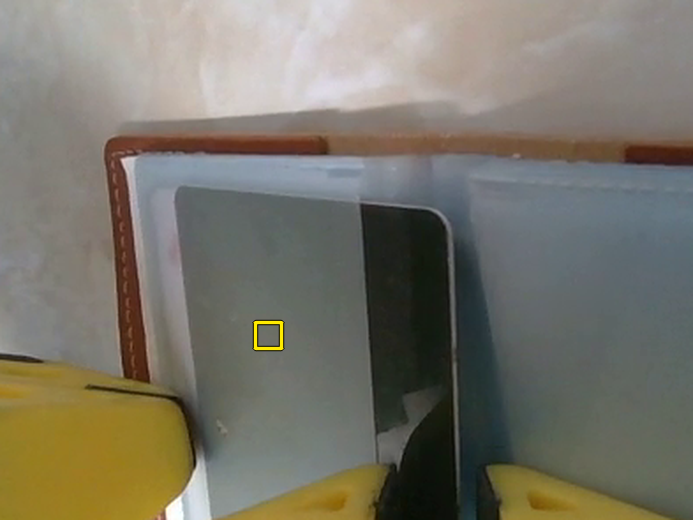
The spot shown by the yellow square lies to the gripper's left.
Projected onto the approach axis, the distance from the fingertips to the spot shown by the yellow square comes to 3 cm.
